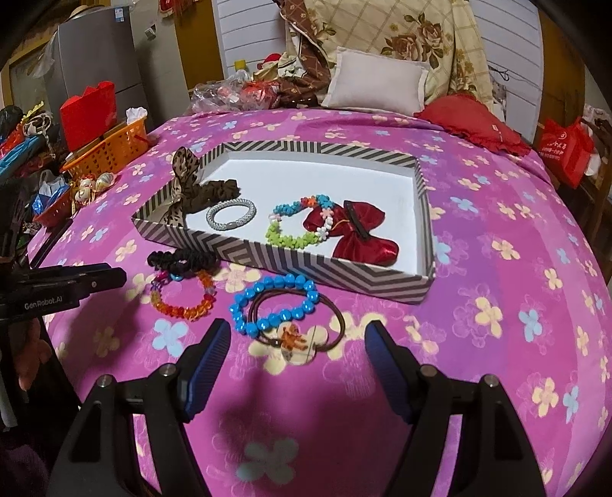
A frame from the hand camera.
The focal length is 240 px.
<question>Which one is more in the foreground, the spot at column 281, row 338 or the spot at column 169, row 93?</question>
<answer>The spot at column 281, row 338</answer>
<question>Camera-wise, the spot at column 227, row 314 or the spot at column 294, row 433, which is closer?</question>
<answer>The spot at column 294, row 433</answer>
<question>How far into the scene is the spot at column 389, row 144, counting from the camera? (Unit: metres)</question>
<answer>Approximately 0.401 m</answer>
